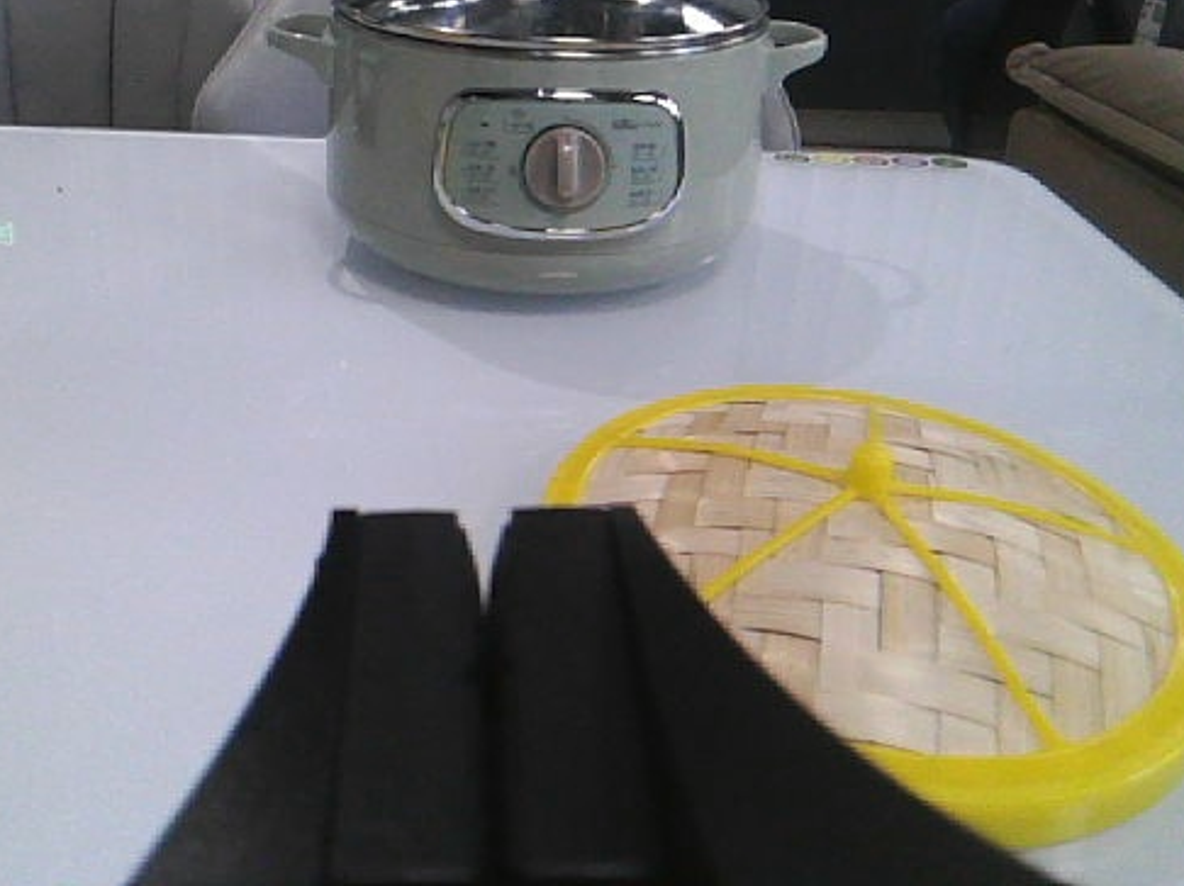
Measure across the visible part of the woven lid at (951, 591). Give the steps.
Physical span: about 21.6 cm
Edge pixels: (698, 392), (1182, 773)
Apparent span = sqrt((1182 - 698)^2 + (773 - 392)^2) = 616 px
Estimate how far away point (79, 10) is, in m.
1.52
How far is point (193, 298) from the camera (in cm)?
62.9
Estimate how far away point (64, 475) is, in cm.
47.3
